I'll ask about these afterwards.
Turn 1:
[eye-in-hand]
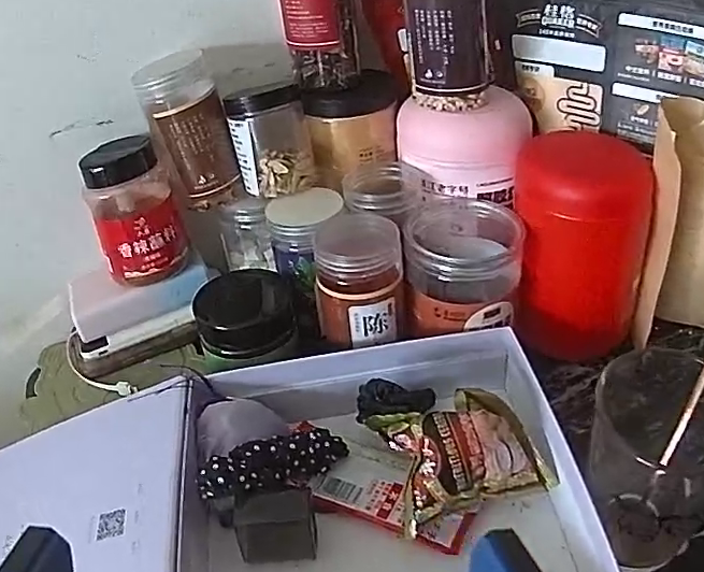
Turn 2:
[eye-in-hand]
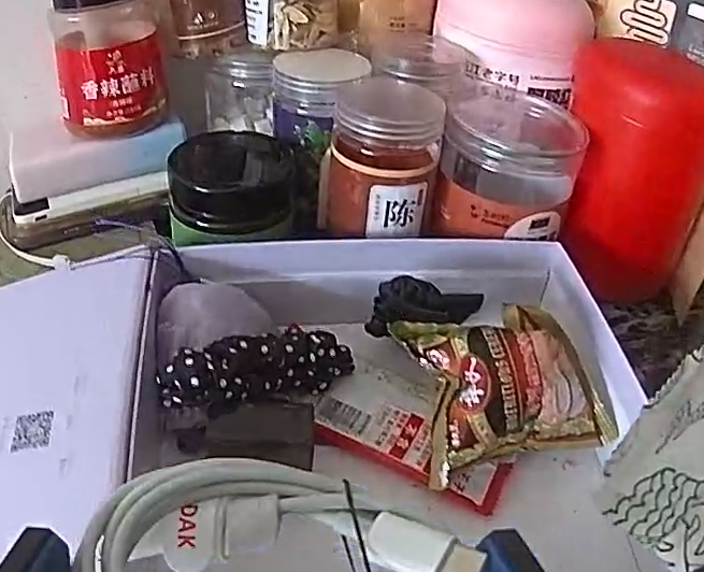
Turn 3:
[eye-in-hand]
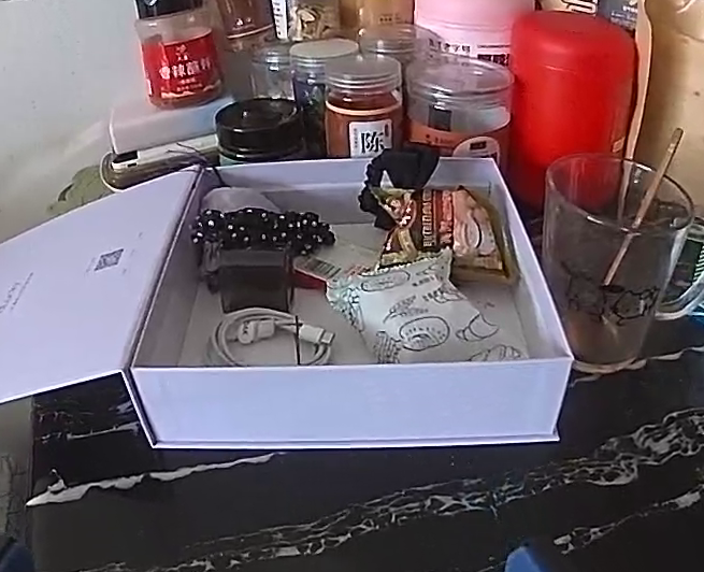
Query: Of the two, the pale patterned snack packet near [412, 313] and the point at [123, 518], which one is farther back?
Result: The pale patterned snack packet near [412, 313] is further away.
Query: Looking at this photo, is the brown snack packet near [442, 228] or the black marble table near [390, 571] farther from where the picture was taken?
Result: Farther: the brown snack packet
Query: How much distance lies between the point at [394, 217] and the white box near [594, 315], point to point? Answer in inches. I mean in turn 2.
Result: 4.7 inches
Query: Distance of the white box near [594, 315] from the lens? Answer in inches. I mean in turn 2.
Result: I'd say 12.6 inches.
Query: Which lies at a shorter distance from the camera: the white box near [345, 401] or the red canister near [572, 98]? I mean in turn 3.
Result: The white box is closer.
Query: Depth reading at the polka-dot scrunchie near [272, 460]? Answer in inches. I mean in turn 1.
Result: The camera is 14.9 inches from the polka-dot scrunchie near [272, 460].
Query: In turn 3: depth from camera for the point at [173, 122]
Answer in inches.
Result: It's 22.7 inches away.
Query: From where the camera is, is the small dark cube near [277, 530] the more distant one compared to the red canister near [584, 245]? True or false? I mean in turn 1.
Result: False.
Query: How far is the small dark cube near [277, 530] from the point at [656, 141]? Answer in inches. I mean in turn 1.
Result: roughly 13.8 inches
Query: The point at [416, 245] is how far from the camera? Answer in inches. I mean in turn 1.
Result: Around 17.4 inches.
